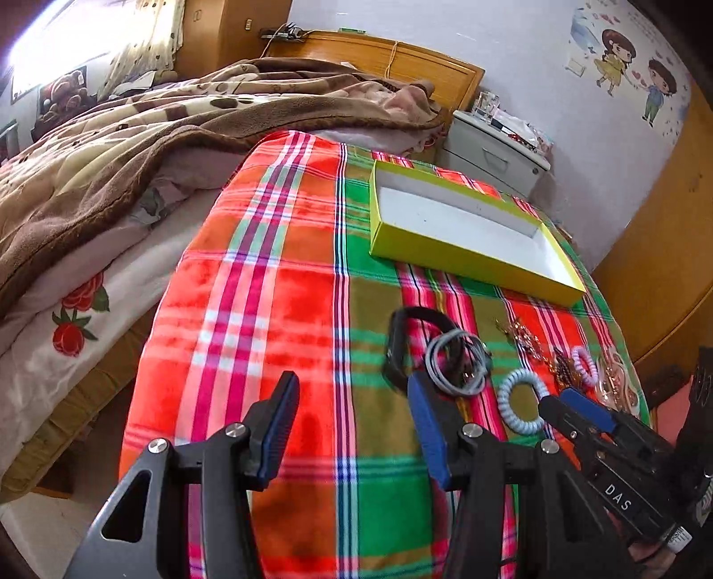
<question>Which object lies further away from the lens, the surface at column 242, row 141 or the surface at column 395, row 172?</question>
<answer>The surface at column 242, row 141.</answer>
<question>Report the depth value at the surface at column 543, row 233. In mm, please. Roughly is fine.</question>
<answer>335 millimetres.</answer>
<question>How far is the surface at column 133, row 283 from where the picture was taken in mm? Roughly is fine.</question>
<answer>292 millimetres.</answer>
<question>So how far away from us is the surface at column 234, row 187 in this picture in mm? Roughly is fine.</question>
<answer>253 millimetres.</answer>
